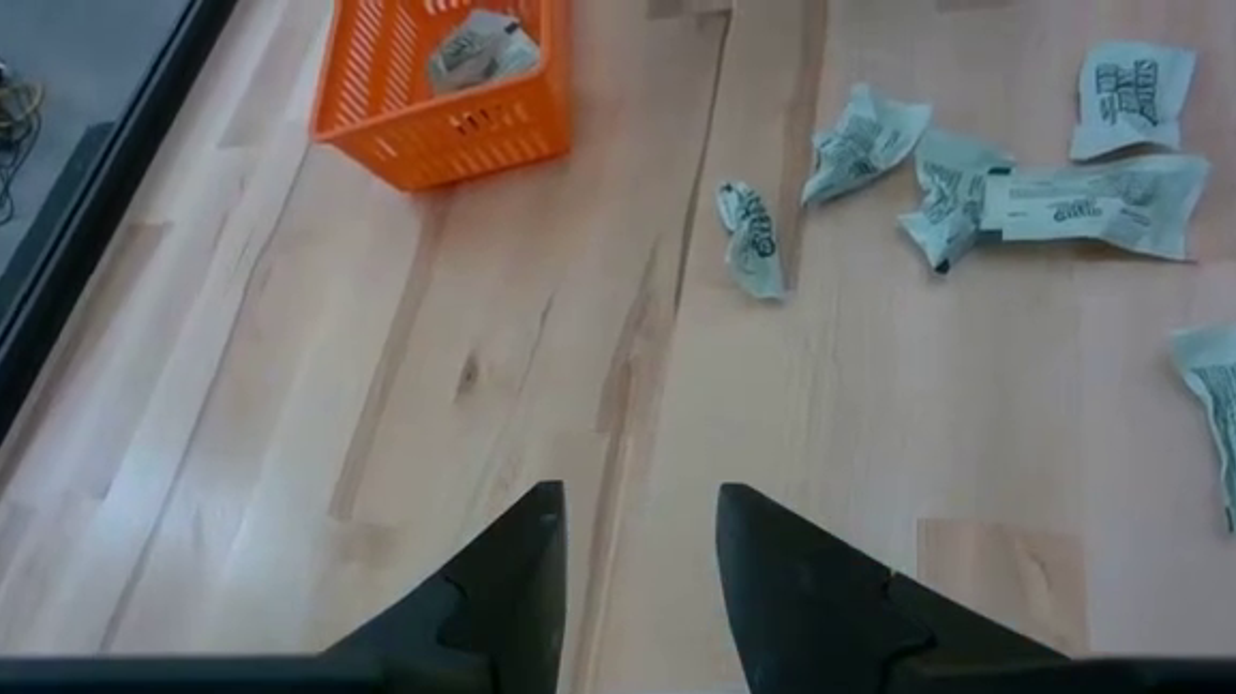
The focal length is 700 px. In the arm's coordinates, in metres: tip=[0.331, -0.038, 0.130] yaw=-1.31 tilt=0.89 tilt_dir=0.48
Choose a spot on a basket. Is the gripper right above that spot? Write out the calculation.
Basket: at (429, 140)
Going straight down, the gripper lands at: (720, 645)
Offset right in the image ~ -0.101 m
Offset up in the image ~ 0.207 m
Image right, in the arm's axes = (cos(yaw), sin(yaw)) = (cos(-1.31), sin(-1.31)) = (0.258, -0.966)
Image up, in the arm's axes = (-sin(yaw), cos(yaw)) = (0.966, 0.258)
Move = offset right * image right + offset up * image up = -0.101 * (0.258, -0.966) + 0.207 * (0.966, 0.258) = (0.174, 0.151) m
Target = tip + move = (0.331, -0.038) + (0.174, 0.151) = (0.505, 0.113) m
Distance to move = sqrt(0.174**2 + 0.151**2) = 0.230 m
Lined up (within 0.02 m)? 0.230 >= 0.02, so no
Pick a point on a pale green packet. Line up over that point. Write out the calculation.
Pale green packet: at (956, 159)
Going straight down, the gripper lands at: (720, 645)
Offset right in the image ~ 0.104 m
Offset up in the image ~ 0.161 m
Image right, in the arm's axes = (cos(yaw), sin(yaw)) = (cos(-1.31), sin(-1.31)) = (0.258, -0.966)
Image up, in the arm's axes = (-sin(yaw), cos(yaw)) = (0.966, 0.258)
Move = offset right * image right + offset up * image up = 0.104 * (0.258, -0.966) + 0.161 * (0.966, 0.258) = (0.182, -0.059) m
Target = tip + move = (0.331, -0.038) + (0.182, -0.059) = (0.513, -0.097) m
Distance to move = sqrt(0.182**2 + (-0.059)**2) = 0.191 m
Lined up to begin with (within 0.02 m)? 0.191 >= 0.02, so no
